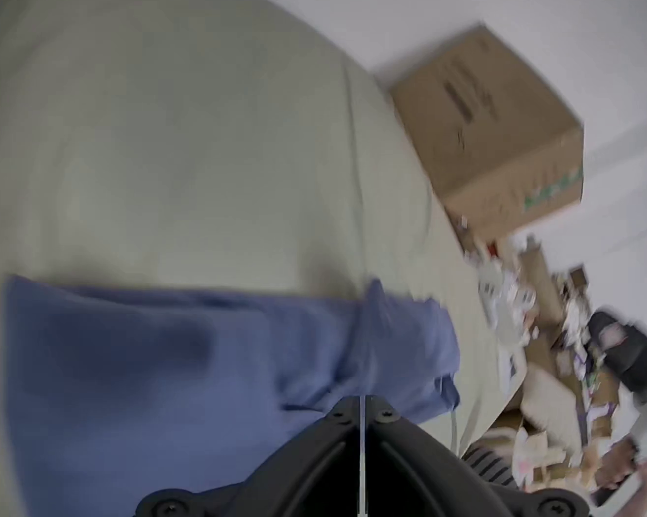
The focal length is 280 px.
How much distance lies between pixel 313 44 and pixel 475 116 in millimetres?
544

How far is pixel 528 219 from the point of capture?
869 mm

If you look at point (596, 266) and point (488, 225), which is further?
point (596, 266)

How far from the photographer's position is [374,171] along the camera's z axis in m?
0.517

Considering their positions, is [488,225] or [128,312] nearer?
[128,312]

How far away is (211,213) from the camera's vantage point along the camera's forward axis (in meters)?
0.229

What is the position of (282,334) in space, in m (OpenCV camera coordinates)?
(-0.034, 0.061, 0.220)

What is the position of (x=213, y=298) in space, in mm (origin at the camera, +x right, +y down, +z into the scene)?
(-82, 28, 197)

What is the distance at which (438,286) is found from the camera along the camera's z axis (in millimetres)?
511

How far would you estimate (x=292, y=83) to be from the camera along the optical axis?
1.451ft

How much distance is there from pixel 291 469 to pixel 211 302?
6.16 inches

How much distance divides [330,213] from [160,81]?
0.264 meters

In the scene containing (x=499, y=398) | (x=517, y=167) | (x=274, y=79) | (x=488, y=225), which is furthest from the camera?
(x=488, y=225)

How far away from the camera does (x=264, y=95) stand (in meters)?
0.363

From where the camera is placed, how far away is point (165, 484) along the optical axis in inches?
4.54

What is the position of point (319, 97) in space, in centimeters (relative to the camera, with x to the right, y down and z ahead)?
(-1.6, -31.8, 49.6)

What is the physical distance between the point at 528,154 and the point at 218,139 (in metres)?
0.763

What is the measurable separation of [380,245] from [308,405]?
26.2 cm

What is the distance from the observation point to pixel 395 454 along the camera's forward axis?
6.4cm

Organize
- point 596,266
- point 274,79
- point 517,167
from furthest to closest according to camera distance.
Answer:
1. point 596,266
2. point 517,167
3. point 274,79

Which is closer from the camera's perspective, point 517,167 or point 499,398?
point 499,398

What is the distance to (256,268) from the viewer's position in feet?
0.785

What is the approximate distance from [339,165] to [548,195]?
80.2 centimetres
